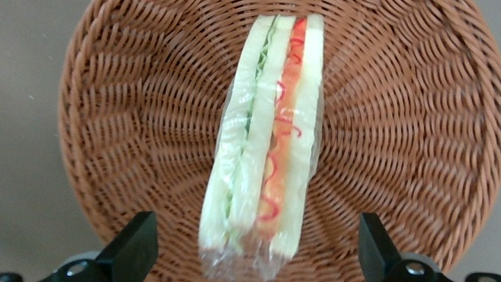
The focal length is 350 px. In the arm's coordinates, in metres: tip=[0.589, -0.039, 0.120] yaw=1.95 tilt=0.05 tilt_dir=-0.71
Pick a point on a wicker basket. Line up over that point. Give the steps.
Wicker basket: at (417, 124)
Where the gripper would land: (260, 217)
Gap right in the picture ~ 0.108 m
Gap up in the picture ~ 0.019 m
Picture right, in the arm's axes = (cos(yaw), sin(yaw)) = (cos(1.95), sin(1.95)) = (-0.370, 0.929)
Picture up, in the arm's axes = (-sin(yaw), cos(yaw)) = (-0.929, -0.370)
Move = gap right * picture right + gap up * picture up = 0.108 * (-0.370, 0.929) + 0.019 * (-0.929, -0.370) = (-0.058, 0.093) m
Target = tip + move = (0.589, -0.039) + (-0.058, 0.093) = (0.531, 0.054) m
Length of the move = sqrt((-0.058)**2 + 0.093**2) = 0.110 m
Already lined up (within 0.02 m)? 0.110 >= 0.02, so no
